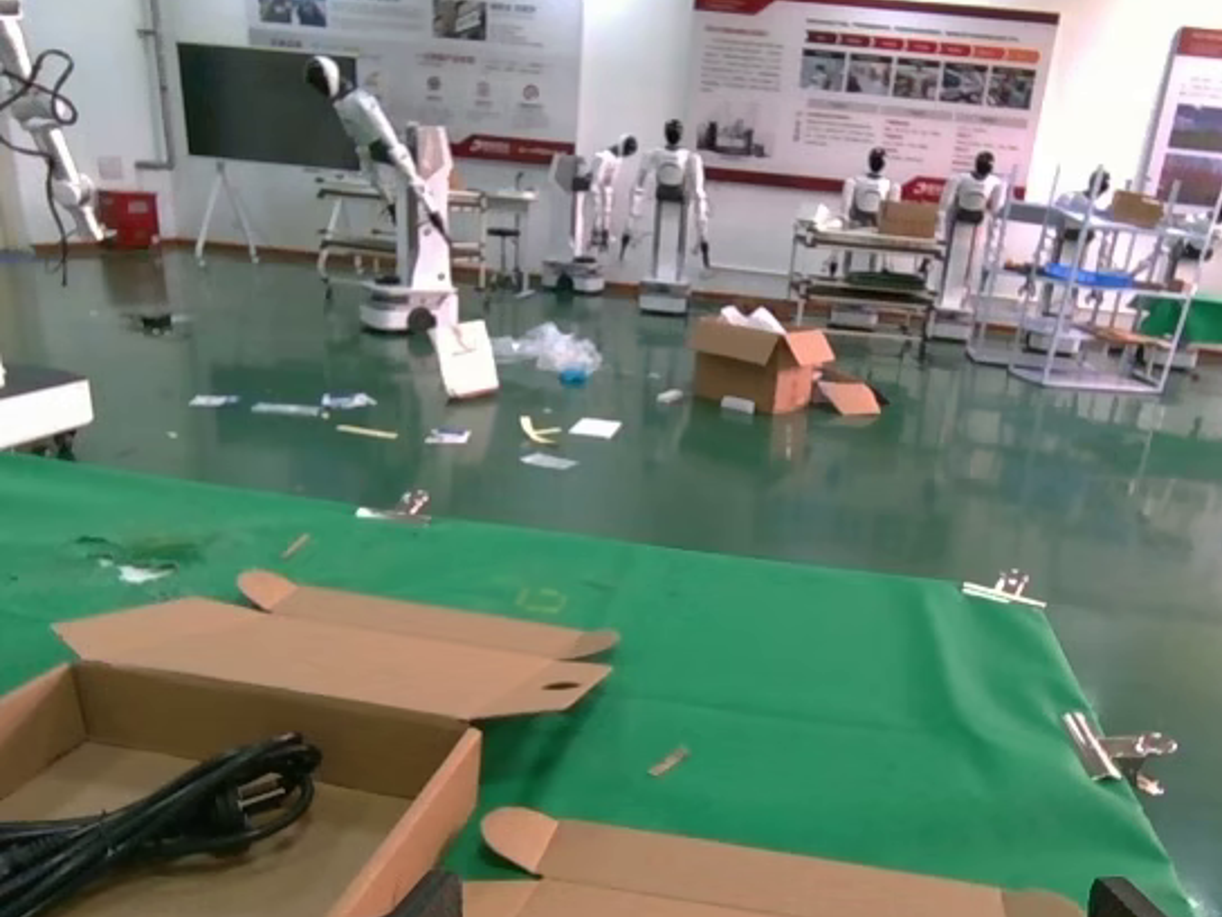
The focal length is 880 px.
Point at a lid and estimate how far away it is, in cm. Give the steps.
Location: (192, 637)
Endpoints: (81, 620), (580, 698)
Size in the image = sqrt((580 - 81)^2 + (698 - 620)^2) = 505 px
Actual size ≈ 32.2 cm
Depth = focal length * actual size / size in the image = 880 * 32.2 / 505 = 56.1 cm
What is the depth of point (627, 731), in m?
0.577
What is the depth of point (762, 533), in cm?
303.5
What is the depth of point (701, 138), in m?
7.056
